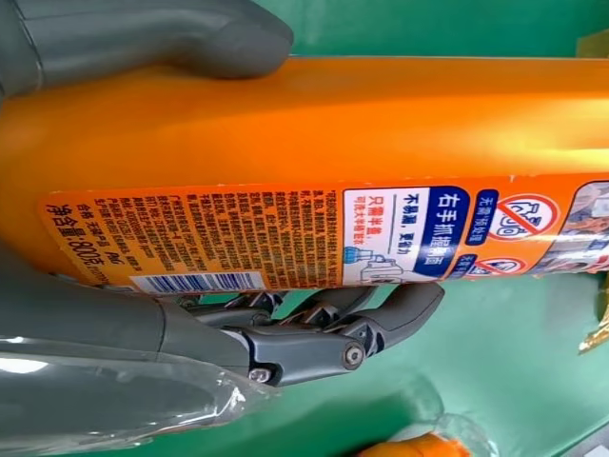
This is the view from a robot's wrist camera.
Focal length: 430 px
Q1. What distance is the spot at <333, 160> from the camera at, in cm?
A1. I'd estimate 10.0 centimetres.

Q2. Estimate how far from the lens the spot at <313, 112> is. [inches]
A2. Its depth is about 3.8 inches.

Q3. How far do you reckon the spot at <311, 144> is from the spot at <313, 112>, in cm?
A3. The distance is about 0.7 centimetres.

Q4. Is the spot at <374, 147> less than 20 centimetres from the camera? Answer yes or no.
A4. Yes.

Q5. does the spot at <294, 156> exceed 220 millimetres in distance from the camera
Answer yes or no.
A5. No.

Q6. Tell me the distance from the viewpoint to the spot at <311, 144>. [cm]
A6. The camera is 9.8 centimetres from the spot at <311, 144>.

